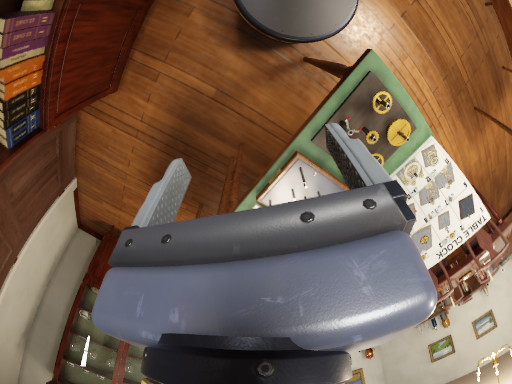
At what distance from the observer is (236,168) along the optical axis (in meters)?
1.096

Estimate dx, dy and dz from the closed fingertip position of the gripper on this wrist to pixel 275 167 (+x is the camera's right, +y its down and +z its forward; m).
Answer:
(0.053, -0.033, 0.378)

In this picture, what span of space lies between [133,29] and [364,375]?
5756 millimetres

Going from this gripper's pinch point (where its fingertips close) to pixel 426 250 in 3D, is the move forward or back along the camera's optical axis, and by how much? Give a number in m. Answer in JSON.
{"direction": "forward", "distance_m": 0.279}

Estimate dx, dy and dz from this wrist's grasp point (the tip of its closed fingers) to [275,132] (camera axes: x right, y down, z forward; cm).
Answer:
(12.9, -35.5, 114.9)

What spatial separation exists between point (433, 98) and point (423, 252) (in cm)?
135.6

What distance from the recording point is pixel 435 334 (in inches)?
94.43

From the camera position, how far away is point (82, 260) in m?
1.735

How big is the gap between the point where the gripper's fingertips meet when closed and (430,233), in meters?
0.585

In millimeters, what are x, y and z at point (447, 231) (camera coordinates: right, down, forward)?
(530, 109, 392)

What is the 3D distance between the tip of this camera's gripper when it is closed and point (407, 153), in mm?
563

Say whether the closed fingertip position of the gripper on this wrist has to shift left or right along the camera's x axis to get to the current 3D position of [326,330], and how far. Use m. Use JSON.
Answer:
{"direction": "right", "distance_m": 0.017}

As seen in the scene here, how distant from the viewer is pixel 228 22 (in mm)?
858

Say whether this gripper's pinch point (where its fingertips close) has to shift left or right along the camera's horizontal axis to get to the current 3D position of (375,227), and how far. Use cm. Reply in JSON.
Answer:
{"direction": "right", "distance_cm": 3.6}

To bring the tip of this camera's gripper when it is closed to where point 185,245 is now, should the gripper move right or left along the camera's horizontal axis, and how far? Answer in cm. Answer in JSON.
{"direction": "left", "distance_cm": 2.1}

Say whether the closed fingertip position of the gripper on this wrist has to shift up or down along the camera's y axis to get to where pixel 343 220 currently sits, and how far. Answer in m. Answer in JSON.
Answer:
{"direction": "down", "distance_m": 0.039}

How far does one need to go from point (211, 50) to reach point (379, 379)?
6.032 meters

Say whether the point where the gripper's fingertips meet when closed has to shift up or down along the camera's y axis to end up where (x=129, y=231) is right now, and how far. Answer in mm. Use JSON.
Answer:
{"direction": "down", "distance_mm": 48}

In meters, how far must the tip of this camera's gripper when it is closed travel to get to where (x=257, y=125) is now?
1.186

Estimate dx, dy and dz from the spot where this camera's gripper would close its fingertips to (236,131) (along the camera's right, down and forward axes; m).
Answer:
(-0.124, -0.361, 1.146)
